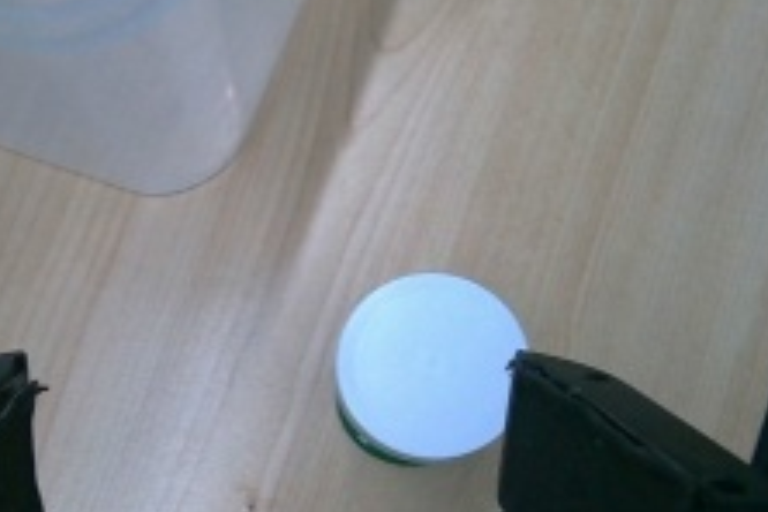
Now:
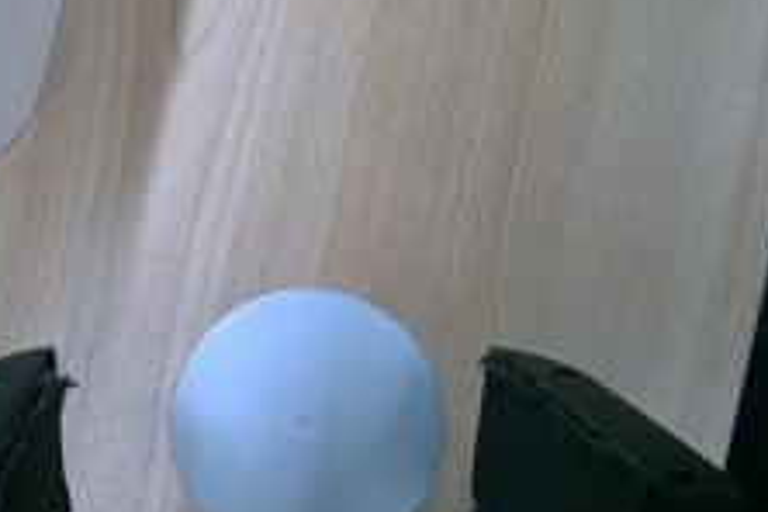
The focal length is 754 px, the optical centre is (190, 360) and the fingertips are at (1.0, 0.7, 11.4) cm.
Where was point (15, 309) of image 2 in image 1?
[196, 296]
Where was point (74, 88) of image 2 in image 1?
[268, 142]
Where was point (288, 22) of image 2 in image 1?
[434, 117]
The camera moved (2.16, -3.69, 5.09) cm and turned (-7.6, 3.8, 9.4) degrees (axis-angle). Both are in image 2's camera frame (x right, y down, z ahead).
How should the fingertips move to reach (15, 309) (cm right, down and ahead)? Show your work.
Same point in image 1: (196, 296)
Lens distortion: small
Corrected for the turn = (196, 296) rotated by (7.6, -3.8, -9.4) degrees = (127, 198)
Parallax in x = 127 − 15 = 112 px
Pixels from centre = 127 − 190 = -63 px
Depth = (focal length × move right − pixels from centre × move ahead) / parallax = (754 × 2.16 − (-63) × 5.09) / 112 = (1628.64 − (-320.67)) / 112 = 1949.31 / 112 = 17.4 cm
Right of the camera = (x − centre x) × depth / focal length = (15 − 190) × 17.4 / 754 = -4.0 cm
Down from the camera = (y − centre y) × depth / focal length = (309 − 360) × 17.4 / 754 = -1.2 cm
From the fingertips = (right, down, depth) − fingertips = (-4.0, -1.2, 17.4) − (1.0, 0.7, 11.4) = (-5.0, -1.9, 6.0) cm
Would closing now pinch that exact spot? no
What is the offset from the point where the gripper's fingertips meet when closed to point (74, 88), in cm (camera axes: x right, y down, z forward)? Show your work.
Same point in image 1: (268, 142)
Lens distortion: small
Corrected for the turn = (268, 142) rotated by (7.6, -3.8, -9.4) degrees = (174, 24)
Parallax in x = 174 − 74 = 100 px
Pixels from centre = 174 − 190 = -16 px
Depth = (focal length × move right − pixels from centre × move ahead) / parallax = (754 × 2.16 − (-16) × 5.09) / 100 = (1628.64 − (-81.44)) / 100 = 1710.08 / 100 = 17.1 cm
Right of the camera = (x − centre x) × depth / focal length = (74 − 190) × 17.1 / 754 = -2.6 cm
Down from the camera = (y − centre y) × depth / focal length = (88 − 360) × 17.1 / 754 = -6.2 cm
From the fingertips = (right, down, depth) − fingertips = (-2.6, -6.2, 17.1) − (1.0, 0.7, 11.4) = (-3.6, -6.9, 5.7) cm
Would closing now pinch that exact spot? no
